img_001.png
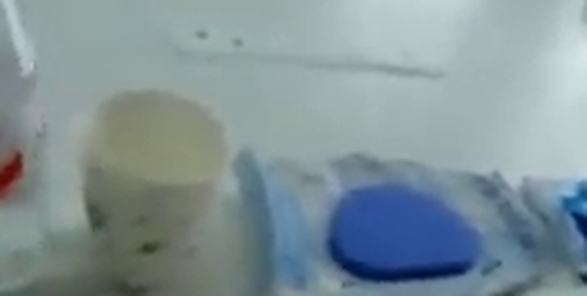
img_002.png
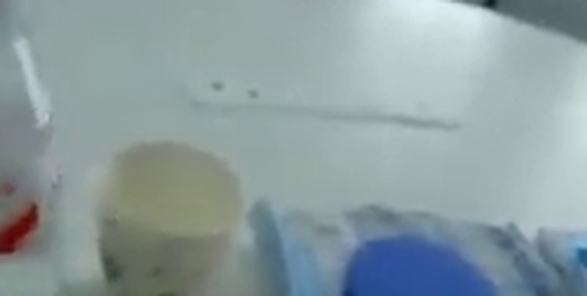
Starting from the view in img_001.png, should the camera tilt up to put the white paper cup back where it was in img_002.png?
yes
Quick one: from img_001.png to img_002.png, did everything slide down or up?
down
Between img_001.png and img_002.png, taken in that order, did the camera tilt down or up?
up
